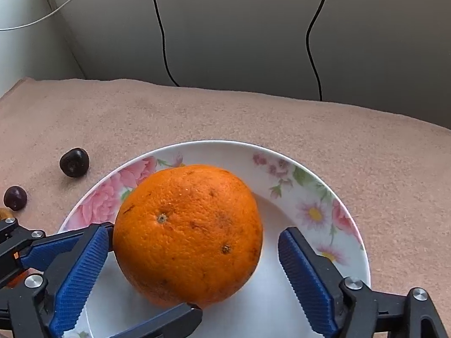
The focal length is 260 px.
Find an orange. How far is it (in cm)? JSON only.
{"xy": [188, 234], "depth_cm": 10.2}
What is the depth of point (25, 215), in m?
0.21
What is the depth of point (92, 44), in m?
0.47
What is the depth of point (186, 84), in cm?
44.2
